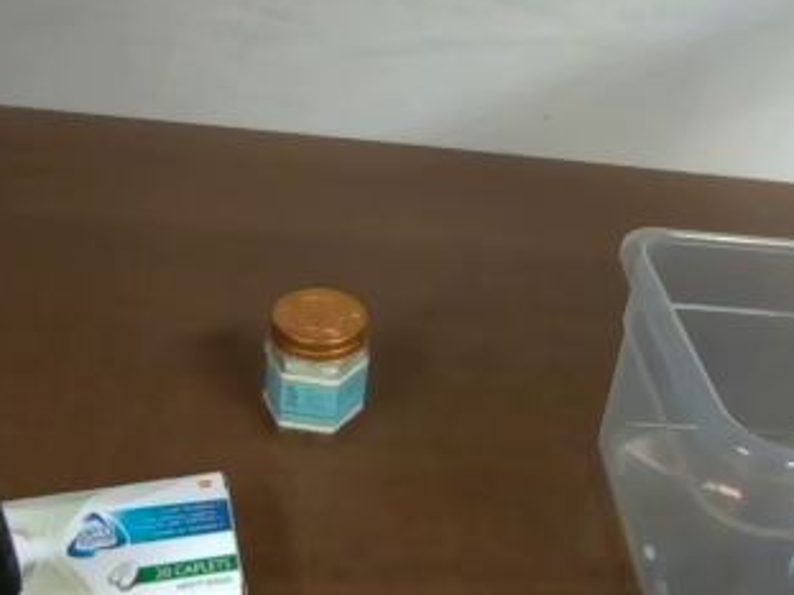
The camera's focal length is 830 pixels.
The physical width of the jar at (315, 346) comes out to 4.1 centimeters.
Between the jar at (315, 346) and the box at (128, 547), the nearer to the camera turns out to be the box.
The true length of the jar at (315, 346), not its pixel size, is 5.9 centimeters.
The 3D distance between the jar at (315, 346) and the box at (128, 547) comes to 10.2 centimeters.
